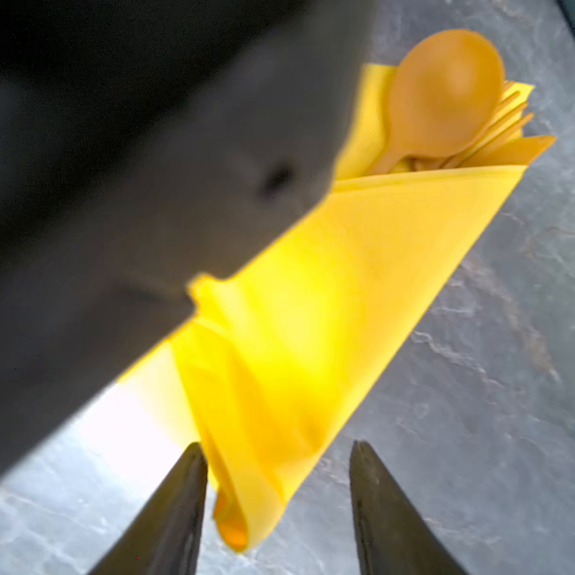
Input: Along the approach vector, what's the offset from the TCP to the yellow paper napkin near <309, 318> in cm? Tell me briefly.
Output: It's 3.8cm.
Input: How far ahead, along the approach direction, is the orange spoon near <444, 95> from the gripper fingers in cm? Tell me briefly.
Output: 7.7cm.
Input: With a tolerance of 1cm, is the gripper pointed at the yellow paper napkin near <309, 318>?
Output: no
Input: how much left or right till im lined up with the orange spoon near <444, 95>
(Unit: cm) Tell me briefly.
Output: 6.6cm to the right.
Input: Along the gripper frame's vertical axis, how far is the orange spoon near <444, 95> from where the gripper points in cm? Tell me briefly.
Output: Should be 9.0cm up.
